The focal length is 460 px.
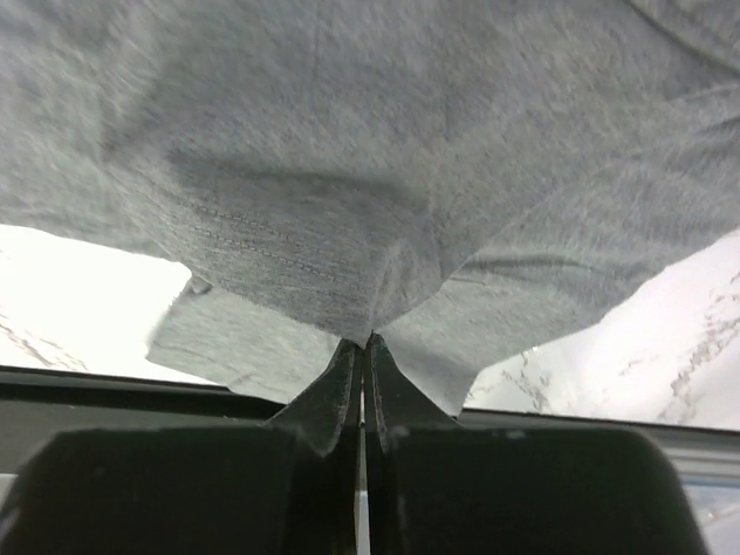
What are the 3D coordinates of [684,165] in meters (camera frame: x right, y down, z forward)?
(0.125, -0.045, 0.181)

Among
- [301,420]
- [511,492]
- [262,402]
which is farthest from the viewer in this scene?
[262,402]

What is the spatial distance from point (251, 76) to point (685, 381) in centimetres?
33.0

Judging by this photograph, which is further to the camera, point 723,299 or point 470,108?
point 723,299

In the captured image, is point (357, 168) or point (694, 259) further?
point (694, 259)

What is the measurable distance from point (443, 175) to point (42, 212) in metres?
0.167

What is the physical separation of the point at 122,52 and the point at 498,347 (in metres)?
0.228

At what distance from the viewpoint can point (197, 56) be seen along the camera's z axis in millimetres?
144

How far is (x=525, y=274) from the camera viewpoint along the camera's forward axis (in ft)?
0.732

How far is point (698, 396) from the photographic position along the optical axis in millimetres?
324

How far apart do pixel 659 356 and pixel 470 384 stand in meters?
0.121

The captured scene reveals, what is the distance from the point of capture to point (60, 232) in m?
0.198

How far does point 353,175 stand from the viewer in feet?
0.583

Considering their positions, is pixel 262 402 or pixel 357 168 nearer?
pixel 357 168

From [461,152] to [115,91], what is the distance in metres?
0.123

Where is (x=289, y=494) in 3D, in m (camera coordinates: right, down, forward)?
(-0.006, 0.017, 0.035)

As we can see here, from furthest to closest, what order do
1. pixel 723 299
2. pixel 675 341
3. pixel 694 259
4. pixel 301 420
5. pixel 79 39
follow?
pixel 675 341, pixel 723 299, pixel 694 259, pixel 79 39, pixel 301 420

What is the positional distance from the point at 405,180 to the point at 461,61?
4.8cm

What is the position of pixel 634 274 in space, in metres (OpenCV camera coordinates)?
(0.131, -0.001, 0.226)

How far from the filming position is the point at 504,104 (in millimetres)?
162

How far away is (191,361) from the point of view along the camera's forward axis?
0.889 ft

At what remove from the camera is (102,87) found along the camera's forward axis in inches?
5.94

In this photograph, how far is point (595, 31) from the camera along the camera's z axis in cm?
14.7
